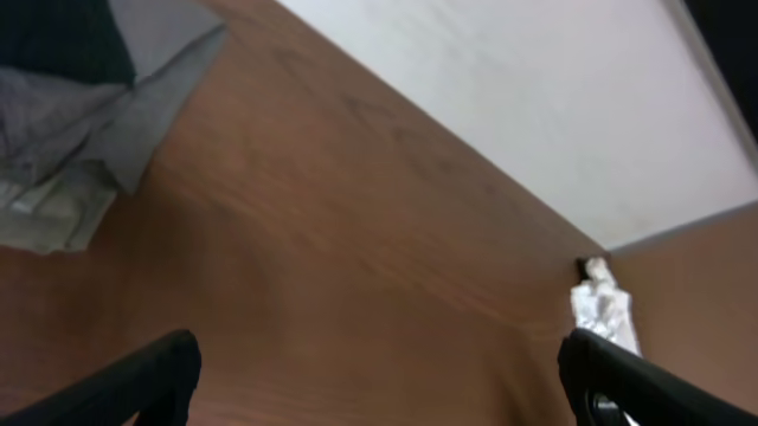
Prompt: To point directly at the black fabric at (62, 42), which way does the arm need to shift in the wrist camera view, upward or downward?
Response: up

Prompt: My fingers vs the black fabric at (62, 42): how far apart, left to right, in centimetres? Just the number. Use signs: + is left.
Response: +21.4

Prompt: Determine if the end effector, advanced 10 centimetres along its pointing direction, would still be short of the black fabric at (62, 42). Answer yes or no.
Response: yes

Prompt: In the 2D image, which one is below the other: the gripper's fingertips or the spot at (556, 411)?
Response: the spot at (556, 411)

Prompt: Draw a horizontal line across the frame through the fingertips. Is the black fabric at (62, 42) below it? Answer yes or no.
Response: no

